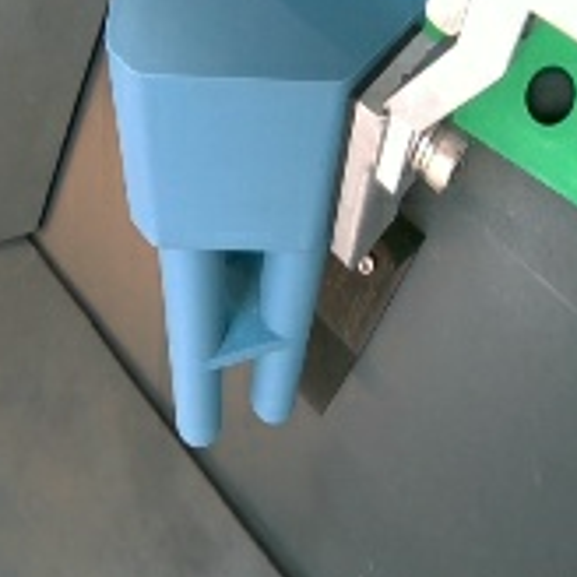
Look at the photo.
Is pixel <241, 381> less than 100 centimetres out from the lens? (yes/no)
Yes.

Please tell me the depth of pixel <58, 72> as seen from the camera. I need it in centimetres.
It's about 44.3 centimetres away.

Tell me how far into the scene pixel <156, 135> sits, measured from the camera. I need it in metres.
It's 0.108 metres away.

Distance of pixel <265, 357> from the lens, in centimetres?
19.6 centimetres from the camera.

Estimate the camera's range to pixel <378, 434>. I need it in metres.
0.396 metres from the camera.

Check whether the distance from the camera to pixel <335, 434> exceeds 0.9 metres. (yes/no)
No.

